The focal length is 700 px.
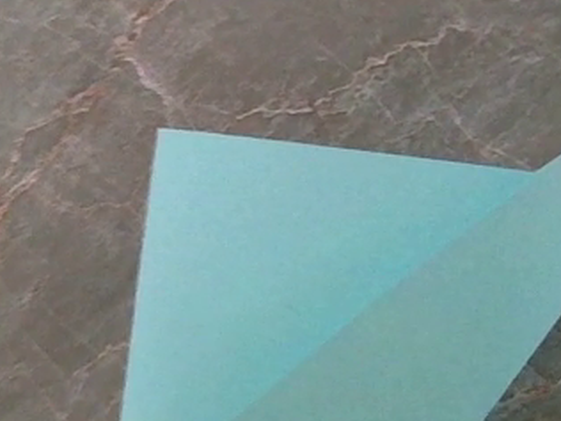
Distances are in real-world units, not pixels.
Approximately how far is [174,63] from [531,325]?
9.5cm

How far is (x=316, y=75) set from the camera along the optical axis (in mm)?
148

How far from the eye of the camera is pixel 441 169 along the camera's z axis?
137mm

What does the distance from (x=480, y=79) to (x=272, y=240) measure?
5.1 centimetres

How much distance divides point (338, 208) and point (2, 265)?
87 mm

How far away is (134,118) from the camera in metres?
0.16

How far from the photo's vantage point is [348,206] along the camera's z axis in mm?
141

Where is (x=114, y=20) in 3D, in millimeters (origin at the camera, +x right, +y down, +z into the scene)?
(-39, -45, 167)

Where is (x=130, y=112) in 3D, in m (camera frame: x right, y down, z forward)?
(-0.035, -0.022, 0.163)

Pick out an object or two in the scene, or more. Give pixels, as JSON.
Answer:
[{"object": "paper", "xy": [341, 397]}]

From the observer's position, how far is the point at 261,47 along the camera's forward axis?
6.04 inches

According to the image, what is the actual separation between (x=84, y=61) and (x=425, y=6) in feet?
0.26

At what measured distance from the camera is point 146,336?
15.2 centimetres

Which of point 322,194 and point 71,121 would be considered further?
point 71,121

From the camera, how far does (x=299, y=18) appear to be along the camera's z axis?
0.496 feet

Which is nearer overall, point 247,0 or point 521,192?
point 521,192

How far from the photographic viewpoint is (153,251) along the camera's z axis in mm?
154
